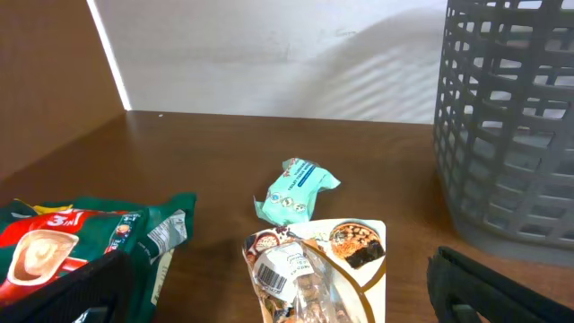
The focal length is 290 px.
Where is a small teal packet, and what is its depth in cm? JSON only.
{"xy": [296, 192], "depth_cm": 33.8}
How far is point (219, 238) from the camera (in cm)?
33.8
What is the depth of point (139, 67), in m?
0.668
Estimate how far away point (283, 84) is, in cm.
61.1
